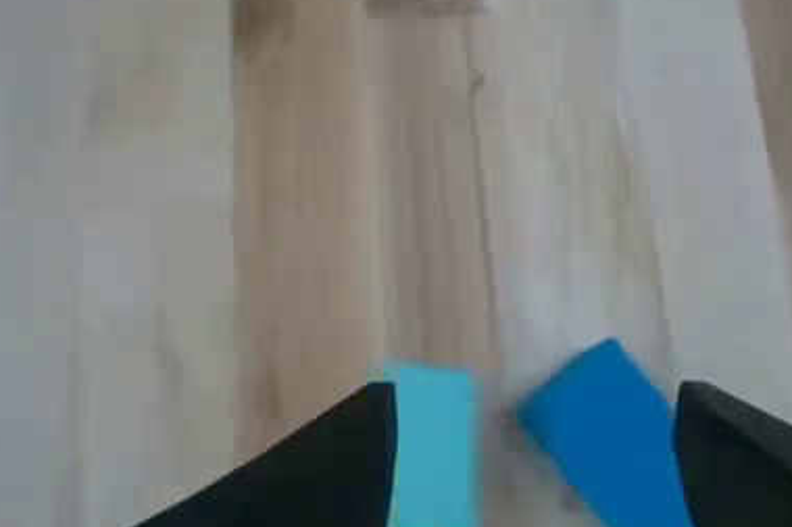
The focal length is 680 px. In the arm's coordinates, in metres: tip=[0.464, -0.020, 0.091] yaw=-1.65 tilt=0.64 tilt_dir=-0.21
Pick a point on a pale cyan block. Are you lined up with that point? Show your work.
Pale cyan block: at (432, 453)
Spot straight below the gripper: (478, 447)
Gap right in the picture ~ -0.015 m
Gap up in the picture ~ -0.003 m
Picture right, in the arm's axes = (cos(yaw), sin(yaw)) = (cos(-1.65), sin(-1.65)) = (-0.079, -0.997)
Picture up, in the arm's axes = (-sin(yaw), cos(yaw)) = (0.997, -0.079)
Move = gap right * picture right + gap up * picture up = -0.015 * (-0.079, -0.997) + (-0.003) * (0.997, -0.079) = (-0.002, 0.015) m
New position = tip + move = (0.464, -0.020) + (-0.002, 0.015) = (0.462, -0.005) m
Length of the move = sqrt((-0.002)**2 + 0.015**2) = 0.015 m
Lined up (within 0.02 m)? 0.015 < 0.02, so yes
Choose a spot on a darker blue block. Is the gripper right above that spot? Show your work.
Darker blue block: at (620, 455)
Spot straight below the gripper: (478, 447)
Gap right in the picture ~ 0.034 m
Gap up in the picture ~ -0.003 m
Picture right, in the arm's axes = (cos(yaw), sin(yaw)) = (cos(-1.65), sin(-1.65)) = (-0.079, -0.997)
Picture up, in the arm's axes = (-sin(yaw), cos(yaw)) = (0.997, -0.079)
Move = gap right * picture right + gap up * picture up = 0.034 * (-0.079, -0.997) + (-0.003) * (0.997, -0.079) = (-0.006, -0.034) m
New position = tip + move = (0.464, -0.020) + (-0.006, -0.034) = (0.458, -0.054) m
Length of the move = sqrt((-0.006)**2 + (-0.034)**2) = 0.035 m
Lined up (within 0.02 m)? 0.035 >= 0.02, so no
